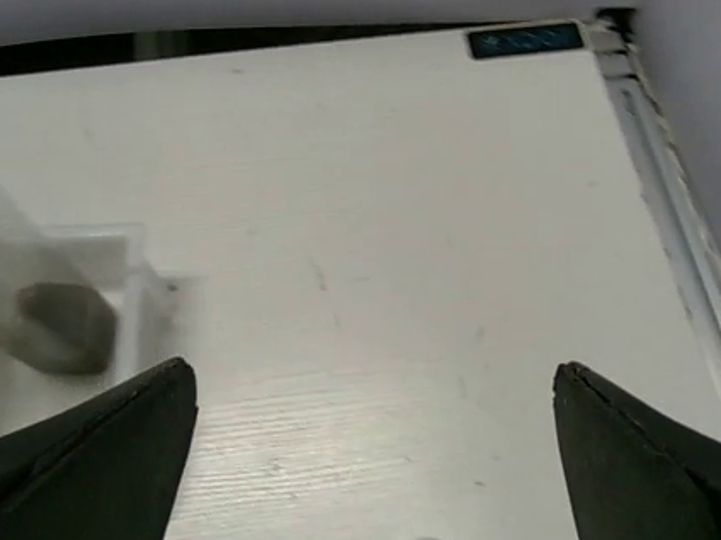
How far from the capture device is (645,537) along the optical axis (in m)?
0.091

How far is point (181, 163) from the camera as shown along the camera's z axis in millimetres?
555

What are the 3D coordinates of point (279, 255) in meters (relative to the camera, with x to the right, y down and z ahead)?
(-0.062, -0.011, 0.522)

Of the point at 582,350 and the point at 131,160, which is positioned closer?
the point at 582,350

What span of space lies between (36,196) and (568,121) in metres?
0.444

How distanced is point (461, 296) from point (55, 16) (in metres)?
0.423

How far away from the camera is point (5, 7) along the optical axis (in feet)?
1.903

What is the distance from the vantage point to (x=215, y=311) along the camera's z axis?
504mm

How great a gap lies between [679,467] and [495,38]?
58.7 cm

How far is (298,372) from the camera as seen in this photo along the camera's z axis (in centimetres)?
48.5

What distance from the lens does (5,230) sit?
13.44 inches

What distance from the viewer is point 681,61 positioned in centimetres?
58.5

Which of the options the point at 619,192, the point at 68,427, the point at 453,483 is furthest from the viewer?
the point at 619,192

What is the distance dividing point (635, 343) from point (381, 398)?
19.8 centimetres

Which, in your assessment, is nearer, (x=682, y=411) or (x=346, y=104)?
(x=682, y=411)

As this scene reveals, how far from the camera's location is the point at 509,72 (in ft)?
1.957

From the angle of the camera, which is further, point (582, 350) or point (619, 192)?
point (619, 192)

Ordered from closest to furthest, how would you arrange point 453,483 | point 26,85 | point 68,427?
point 68,427
point 453,483
point 26,85

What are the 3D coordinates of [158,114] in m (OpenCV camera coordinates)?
(-0.168, -0.130, 0.574)

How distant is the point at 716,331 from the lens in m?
0.517

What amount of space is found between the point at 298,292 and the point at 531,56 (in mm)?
307

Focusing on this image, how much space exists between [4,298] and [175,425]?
10.67 inches

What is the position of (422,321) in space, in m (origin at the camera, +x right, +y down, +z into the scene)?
(0.047, 0.039, 0.501)
